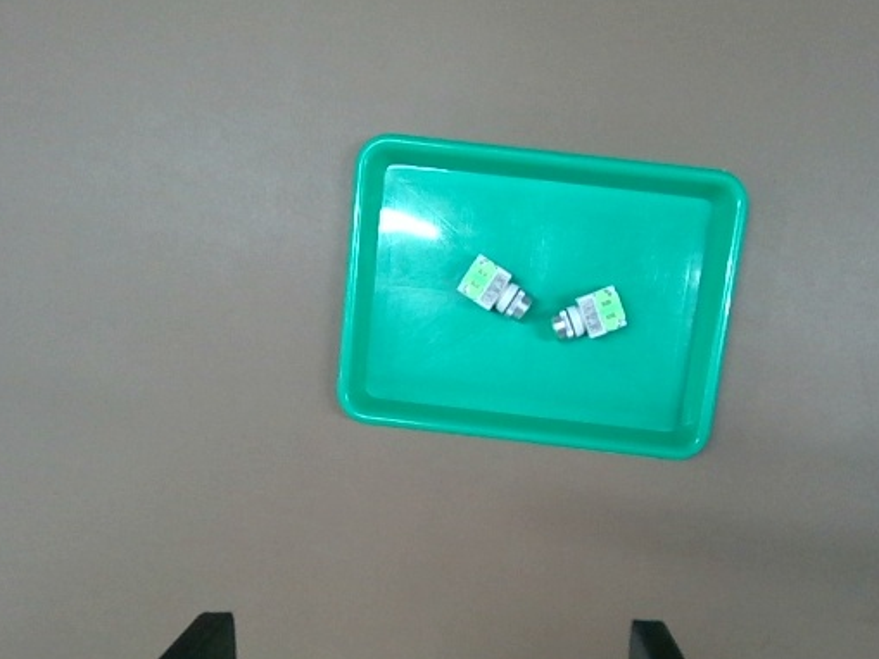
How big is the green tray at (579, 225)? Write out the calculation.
Physical size ≈ 33.7 cm
Edge pixels: (347, 275), (728, 318)
Size in pixels = sqrt((728 - 347)^2 + (318 - 275)^2) = 383 px
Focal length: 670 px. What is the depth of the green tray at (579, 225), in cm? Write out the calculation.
Depth = focal length * physical size / size in pixels = 670 * 33.7 / 383 = 59.0 cm
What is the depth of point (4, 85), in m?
0.594
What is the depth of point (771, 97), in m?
0.575
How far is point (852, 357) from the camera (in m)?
0.610
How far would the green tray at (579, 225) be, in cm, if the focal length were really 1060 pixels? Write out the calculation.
Depth = focal length * physical size / size in pixels = 1060 * 33.7 / 383 = 93.3 cm
